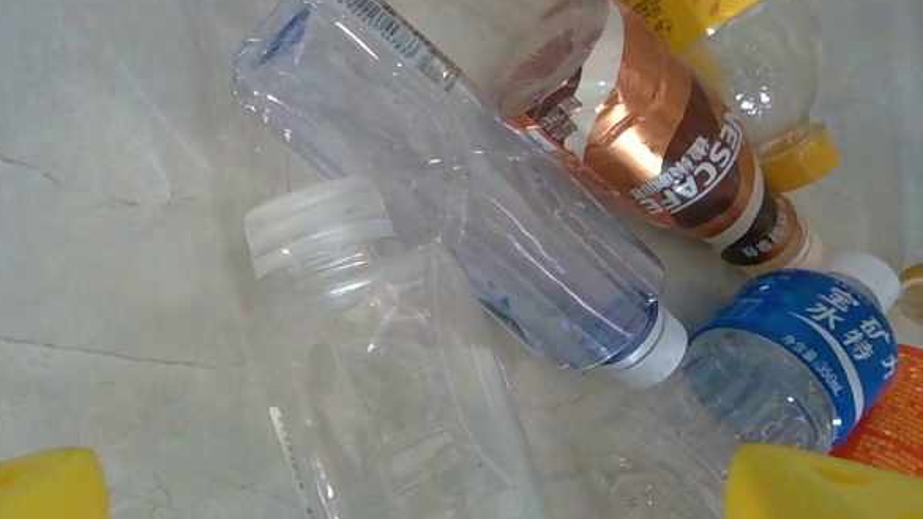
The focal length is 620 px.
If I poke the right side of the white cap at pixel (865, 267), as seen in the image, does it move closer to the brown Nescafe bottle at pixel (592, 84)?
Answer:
yes
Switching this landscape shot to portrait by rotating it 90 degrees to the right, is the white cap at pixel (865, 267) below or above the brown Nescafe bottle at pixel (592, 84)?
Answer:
below
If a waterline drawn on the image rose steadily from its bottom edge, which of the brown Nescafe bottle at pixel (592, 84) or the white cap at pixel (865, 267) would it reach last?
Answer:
the brown Nescafe bottle
